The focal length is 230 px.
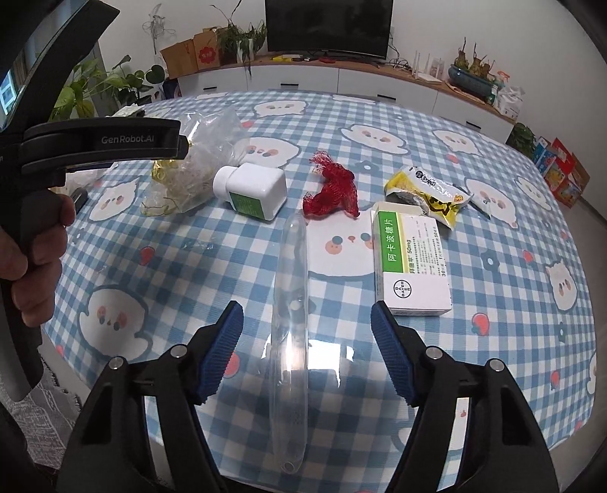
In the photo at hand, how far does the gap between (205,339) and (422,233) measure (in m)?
0.19

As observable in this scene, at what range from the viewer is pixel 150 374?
5.9 centimetres

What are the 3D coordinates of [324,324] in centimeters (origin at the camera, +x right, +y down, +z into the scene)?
(1.1, 5.9, 17.4)

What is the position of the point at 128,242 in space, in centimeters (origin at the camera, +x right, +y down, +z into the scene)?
(-21.2, -0.5, 21.3)

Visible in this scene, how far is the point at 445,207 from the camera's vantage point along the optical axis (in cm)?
22.0

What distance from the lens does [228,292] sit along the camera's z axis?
0.611 ft

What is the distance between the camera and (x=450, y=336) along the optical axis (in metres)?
0.16

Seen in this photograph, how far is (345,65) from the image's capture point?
990mm

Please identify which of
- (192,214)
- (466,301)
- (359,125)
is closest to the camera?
(466,301)

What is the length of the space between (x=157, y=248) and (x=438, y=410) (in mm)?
259

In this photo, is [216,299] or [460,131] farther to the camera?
[460,131]

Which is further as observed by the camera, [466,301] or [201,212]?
[201,212]

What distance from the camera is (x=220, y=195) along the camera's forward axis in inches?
8.63

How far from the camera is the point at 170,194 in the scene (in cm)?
19.4

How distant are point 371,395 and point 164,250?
23.1 centimetres

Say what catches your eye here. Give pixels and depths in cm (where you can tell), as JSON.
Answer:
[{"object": "white pill bottle", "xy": [252, 189], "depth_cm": 19.8}, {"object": "yellow snack wrapper", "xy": [428, 193], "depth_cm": 24.5}, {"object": "long clear plastic tube", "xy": [290, 334]}]

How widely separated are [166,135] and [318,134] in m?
0.26

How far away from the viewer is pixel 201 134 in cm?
18.4
